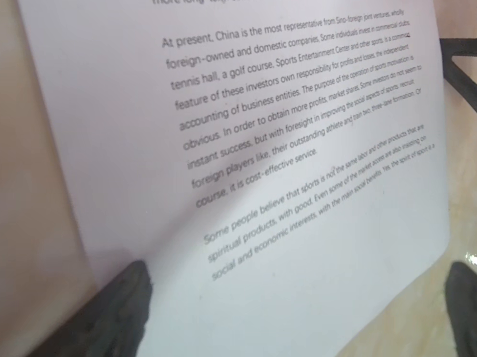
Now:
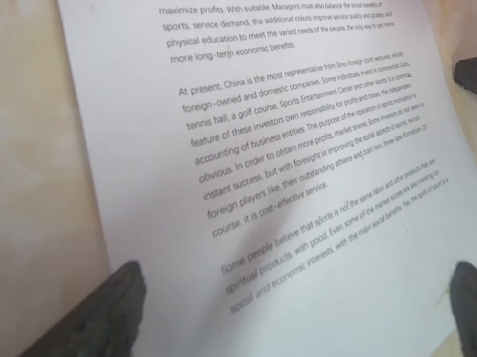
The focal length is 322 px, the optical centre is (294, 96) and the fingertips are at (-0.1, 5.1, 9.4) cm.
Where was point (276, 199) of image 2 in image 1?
[265, 166]
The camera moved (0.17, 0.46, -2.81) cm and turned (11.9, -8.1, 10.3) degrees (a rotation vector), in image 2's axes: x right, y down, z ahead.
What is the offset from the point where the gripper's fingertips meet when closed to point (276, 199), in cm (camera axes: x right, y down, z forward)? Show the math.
Same point in image 1: (265, 166)
Lens distortion: small, but non-square pixels can throw off triangulation
Depth ≈ 13.3 cm
Right of the camera ≈ -0.7 cm
Down from the camera ≈ 4.0 cm
From the fingertips = (right, down, depth) − fingertips = (-0.7, 4.0, 13.3) − (-0.1, 5.1, 9.4) = (-0.6, -1.1, 3.9) cm
Between the fingers? no
